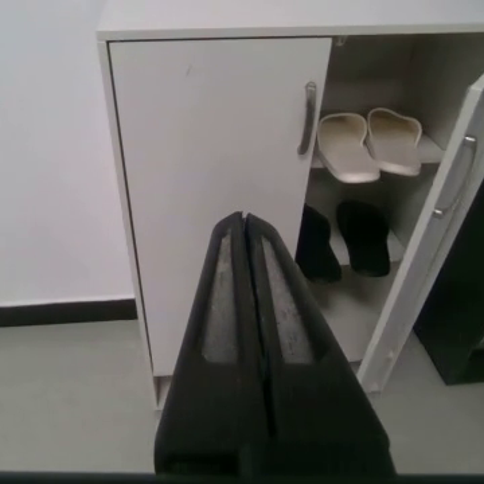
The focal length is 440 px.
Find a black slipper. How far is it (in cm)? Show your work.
Position in the image: (363, 226)
Opposite edges: (344, 239), (386, 237)
Apparent size = √((386 − 344)² + (239 − 237)²) = 42 px
Real size ≈ 7.3 cm
Depth = focal length × real size / apparent size = 440 × 7.3 / 42 = 76.5 cm
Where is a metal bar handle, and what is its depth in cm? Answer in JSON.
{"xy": [309, 86], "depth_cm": 48.7}
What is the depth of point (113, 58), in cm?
44.4
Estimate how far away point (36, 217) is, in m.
0.878
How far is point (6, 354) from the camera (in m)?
1.005
